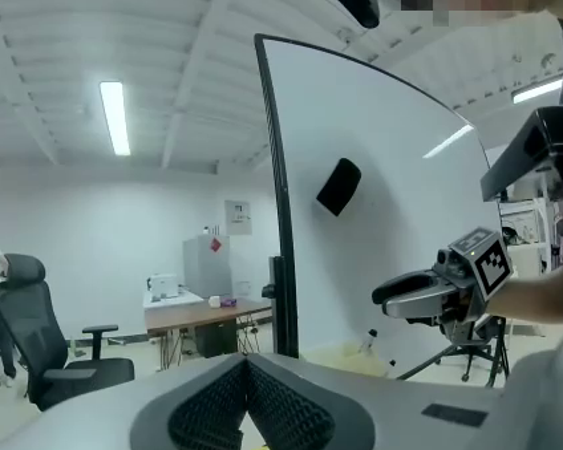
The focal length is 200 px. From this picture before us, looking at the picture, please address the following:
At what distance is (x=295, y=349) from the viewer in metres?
0.311

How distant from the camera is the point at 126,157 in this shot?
8.502 feet

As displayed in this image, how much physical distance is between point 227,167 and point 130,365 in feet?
10.932

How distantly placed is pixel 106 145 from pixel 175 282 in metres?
2.336

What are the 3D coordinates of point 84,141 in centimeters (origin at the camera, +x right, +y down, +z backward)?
(-270.4, -131.1, -196.2)

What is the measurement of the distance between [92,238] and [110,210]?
49.8cm

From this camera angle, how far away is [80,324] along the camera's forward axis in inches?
68.18

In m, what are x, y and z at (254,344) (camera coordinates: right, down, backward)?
(-0.310, 1.516, -2.258)

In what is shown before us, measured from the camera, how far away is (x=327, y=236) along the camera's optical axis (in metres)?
0.376

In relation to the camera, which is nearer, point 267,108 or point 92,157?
point 267,108

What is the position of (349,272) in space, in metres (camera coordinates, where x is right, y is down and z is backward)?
(0.134, 0.090, -0.381)

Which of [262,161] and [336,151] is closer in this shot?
[336,151]

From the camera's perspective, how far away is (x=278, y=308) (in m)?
0.312

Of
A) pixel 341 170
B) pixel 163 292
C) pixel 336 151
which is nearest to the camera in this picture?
pixel 341 170

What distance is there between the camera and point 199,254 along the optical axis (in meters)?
2.472

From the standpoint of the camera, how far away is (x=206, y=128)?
2.538 meters

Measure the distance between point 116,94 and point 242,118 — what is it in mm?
1576

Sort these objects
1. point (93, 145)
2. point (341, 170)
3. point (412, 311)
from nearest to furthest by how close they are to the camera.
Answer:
1. point (412, 311)
2. point (341, 170)
3. point (93, 145)

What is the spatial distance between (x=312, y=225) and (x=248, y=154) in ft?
11.004

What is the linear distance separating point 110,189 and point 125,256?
1079mm

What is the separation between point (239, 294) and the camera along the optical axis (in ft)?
10.512

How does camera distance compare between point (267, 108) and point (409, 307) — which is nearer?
point (409, 307)

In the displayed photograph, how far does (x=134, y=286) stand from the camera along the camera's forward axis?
7.628 feet
